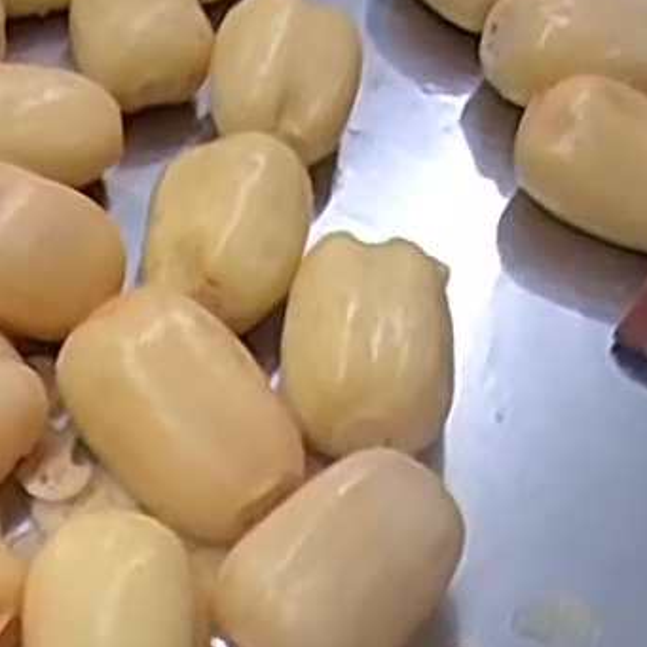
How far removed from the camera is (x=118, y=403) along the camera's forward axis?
2.129 feet

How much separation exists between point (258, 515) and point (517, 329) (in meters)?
0.189

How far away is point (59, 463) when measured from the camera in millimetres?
673

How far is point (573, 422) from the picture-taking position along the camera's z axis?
73.0 centimetres

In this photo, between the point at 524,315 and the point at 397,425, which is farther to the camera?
the point at 524,315

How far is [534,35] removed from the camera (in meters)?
0.815

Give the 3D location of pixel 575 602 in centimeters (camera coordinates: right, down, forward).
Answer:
(11.4, 12.7, 66.6)

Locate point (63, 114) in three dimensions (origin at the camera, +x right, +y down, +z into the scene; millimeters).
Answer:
(-138, -111, 755)

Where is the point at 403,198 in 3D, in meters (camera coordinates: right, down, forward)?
(0.046, -0.073, 0.839)

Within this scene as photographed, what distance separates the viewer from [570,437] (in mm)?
724

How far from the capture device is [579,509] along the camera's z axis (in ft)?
2.294

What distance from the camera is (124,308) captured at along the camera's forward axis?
66.5cm

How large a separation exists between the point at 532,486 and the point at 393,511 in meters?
0.114

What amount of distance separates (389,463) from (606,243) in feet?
0.747

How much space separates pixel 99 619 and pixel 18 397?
0.126 m

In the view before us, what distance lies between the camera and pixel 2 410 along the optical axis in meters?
0.633

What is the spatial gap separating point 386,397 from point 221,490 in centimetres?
8.5

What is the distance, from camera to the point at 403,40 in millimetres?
914

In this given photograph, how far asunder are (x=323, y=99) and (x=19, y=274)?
0.196m
